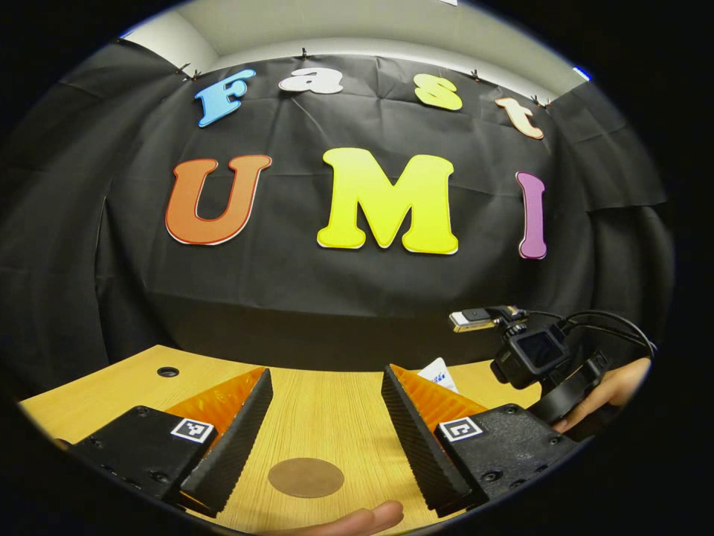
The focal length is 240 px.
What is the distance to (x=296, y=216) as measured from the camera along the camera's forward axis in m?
0.528

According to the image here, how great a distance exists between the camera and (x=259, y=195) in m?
0.516

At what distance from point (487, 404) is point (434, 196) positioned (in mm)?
568

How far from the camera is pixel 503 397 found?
372 millimetres

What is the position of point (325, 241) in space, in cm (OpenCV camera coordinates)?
(-7.1, -6.8, 53.2)

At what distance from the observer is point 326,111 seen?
56.4cm

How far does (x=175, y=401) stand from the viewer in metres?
0.250

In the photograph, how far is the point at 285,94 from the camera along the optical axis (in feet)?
1.824

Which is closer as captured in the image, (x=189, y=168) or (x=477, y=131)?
(x=189, y=168)

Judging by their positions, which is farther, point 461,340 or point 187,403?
point 461,340

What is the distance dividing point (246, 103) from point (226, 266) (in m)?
0.618

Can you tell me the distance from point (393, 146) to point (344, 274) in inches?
16.59

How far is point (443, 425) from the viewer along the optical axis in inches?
2.55

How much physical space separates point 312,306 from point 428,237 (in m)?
0.336

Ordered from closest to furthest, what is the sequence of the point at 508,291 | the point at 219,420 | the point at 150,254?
the point at 219,420
the point at 150,254
the point at 508,291

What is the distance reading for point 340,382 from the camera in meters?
0.453

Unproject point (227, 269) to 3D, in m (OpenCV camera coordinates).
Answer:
(-0.292, 0.004, 0.484)

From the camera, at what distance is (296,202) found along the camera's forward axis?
532 mm

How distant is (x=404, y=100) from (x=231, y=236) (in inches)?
29.44

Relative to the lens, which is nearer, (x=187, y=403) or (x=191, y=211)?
(x=187, y=403)

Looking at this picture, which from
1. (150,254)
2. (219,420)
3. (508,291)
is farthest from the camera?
(508,291)

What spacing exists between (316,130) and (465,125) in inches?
20.62

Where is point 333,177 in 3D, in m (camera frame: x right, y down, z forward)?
(-0.053, -0.254, 0.547)
